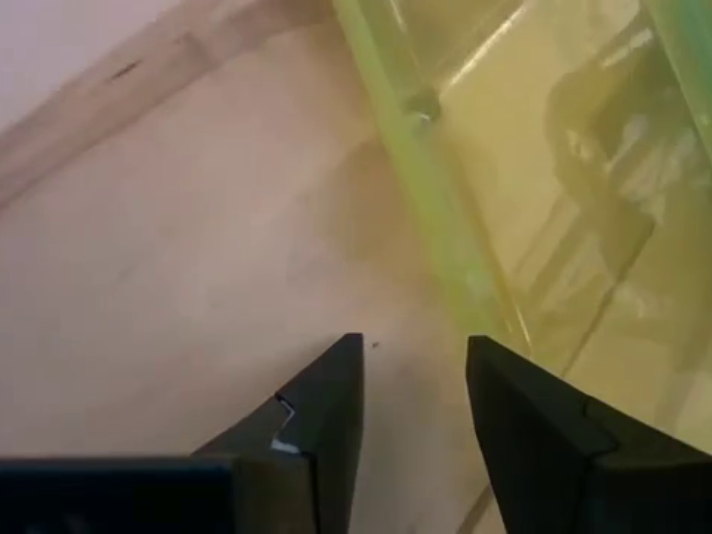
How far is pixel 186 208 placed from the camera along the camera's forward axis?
10.1cm

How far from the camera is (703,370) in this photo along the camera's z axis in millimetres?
151

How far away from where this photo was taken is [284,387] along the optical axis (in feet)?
0.255

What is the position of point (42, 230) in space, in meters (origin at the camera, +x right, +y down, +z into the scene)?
(-0.058, -0.007, 0.090)

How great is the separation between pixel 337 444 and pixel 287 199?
0.059m

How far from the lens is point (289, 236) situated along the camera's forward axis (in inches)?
4.30

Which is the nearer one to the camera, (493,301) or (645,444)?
(645,444)

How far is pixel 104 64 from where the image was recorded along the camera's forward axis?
0.329 ft

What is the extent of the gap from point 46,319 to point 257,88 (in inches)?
2.59

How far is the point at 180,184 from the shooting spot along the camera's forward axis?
102 millimetres

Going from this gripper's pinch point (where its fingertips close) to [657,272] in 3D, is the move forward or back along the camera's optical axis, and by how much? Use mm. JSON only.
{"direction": "forward", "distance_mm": 43}

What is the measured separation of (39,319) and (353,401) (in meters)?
0.058

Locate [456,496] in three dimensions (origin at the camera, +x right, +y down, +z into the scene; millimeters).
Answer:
(24, 55, 113)

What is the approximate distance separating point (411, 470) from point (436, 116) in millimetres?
90

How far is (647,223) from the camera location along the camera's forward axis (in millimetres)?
153

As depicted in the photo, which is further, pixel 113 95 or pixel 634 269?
pixel 634 269

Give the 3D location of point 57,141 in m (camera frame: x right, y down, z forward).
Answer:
(-0.057, -0.024, 0.094)

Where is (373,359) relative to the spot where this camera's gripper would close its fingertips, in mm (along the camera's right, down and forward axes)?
(-10, 1, 3)

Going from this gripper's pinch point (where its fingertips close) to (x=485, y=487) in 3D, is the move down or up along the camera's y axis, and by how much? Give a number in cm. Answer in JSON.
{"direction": "down", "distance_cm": 3.5}

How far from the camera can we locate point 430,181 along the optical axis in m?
0.125

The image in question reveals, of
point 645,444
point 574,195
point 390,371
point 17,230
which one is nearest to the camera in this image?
point 645,444

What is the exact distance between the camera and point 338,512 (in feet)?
0.244

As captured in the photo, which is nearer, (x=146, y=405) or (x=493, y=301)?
(x=146, y=405)

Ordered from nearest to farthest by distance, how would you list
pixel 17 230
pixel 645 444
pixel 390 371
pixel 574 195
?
pixel 645 444 → pixel 17 230 → pixel 390 371 → pixel 574 195

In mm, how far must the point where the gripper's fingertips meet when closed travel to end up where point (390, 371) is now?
8

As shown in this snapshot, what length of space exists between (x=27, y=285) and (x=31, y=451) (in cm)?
2.9

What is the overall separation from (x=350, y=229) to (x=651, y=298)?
0.337ft
